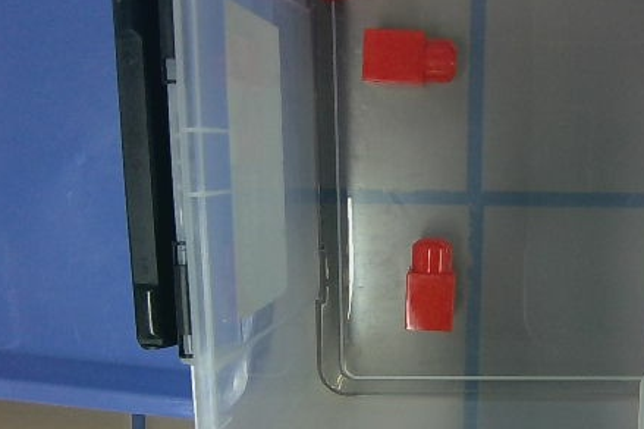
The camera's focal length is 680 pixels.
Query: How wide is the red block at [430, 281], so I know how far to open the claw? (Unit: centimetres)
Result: Roughly 3.1 centimeters.
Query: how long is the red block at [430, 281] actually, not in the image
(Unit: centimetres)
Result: Roughly 5.7 centimeters.
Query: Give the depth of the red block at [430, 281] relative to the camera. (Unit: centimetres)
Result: Roughly 42.8 centimeters.
